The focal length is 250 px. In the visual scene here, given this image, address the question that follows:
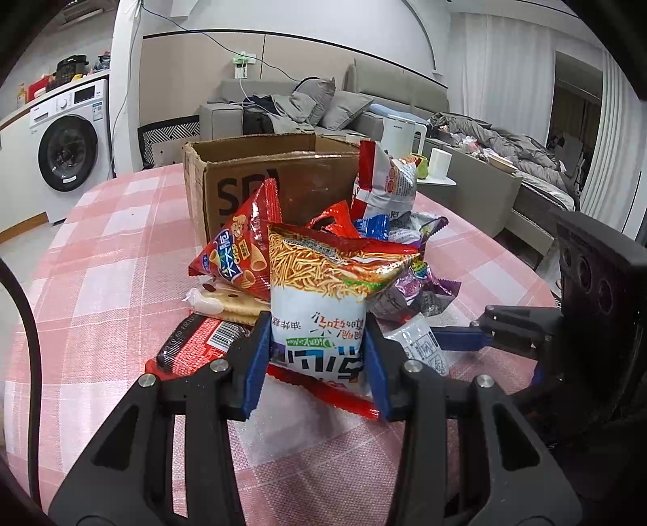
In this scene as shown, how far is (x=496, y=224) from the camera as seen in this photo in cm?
139.8

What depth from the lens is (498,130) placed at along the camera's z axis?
2197mm

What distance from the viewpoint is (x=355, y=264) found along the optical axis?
11.9 cm

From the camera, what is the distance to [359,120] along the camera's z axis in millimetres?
2469

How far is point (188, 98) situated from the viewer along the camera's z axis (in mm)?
2097

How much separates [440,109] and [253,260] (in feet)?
15.065

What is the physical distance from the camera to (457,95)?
3.086 m

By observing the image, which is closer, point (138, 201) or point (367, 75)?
point (138, 201)

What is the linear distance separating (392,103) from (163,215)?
11.673 ft

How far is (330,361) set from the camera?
4.11 inches

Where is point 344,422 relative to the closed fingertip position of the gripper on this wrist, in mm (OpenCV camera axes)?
(23, 107, 45)

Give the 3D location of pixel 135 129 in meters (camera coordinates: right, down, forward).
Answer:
(-1.873, -1.283, 1.810)

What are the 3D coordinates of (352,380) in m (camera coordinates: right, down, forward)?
(0.016, 0.059, 0.106)

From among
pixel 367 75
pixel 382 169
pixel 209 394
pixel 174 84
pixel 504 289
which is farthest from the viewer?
pixel 367 75

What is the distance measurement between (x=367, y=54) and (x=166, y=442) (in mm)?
3825

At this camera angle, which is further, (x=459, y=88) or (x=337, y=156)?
(x=459, y=88)

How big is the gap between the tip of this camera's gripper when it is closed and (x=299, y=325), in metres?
0.027

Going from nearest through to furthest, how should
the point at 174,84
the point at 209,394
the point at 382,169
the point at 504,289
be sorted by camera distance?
the point at 209,394 < the point at 382,169 < the point at 504,289 < the point at 174,84

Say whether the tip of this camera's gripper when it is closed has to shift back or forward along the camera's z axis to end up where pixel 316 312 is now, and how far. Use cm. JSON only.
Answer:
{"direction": "back", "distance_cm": 2.6}

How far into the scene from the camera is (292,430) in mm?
166

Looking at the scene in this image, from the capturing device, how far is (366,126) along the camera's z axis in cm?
240.4

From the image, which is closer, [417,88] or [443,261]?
[443,261]

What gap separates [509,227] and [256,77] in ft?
9.826

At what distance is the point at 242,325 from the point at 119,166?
2489 mm

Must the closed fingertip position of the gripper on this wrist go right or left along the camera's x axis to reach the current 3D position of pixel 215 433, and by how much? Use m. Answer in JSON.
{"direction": "left", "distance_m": 0.027}

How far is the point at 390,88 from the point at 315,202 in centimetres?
361.6

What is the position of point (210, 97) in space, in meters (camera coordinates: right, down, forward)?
(-1.204, -1.769, 2.214)
